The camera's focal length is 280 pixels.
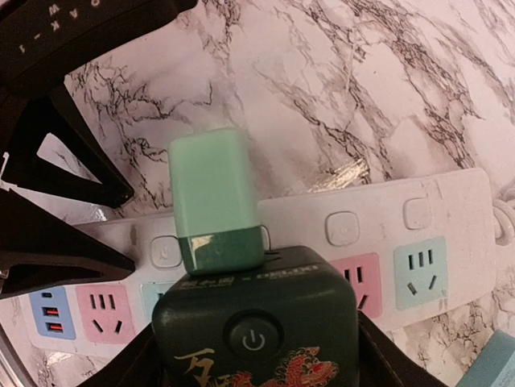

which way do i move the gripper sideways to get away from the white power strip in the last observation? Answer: Left
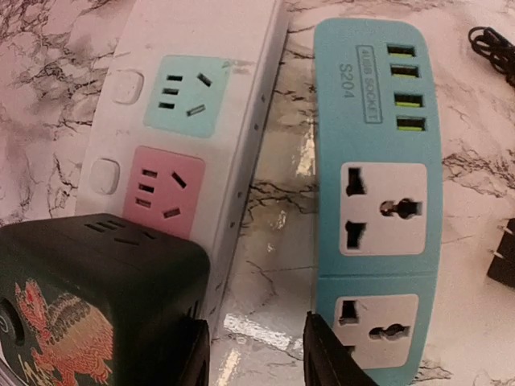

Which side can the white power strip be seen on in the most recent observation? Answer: Left
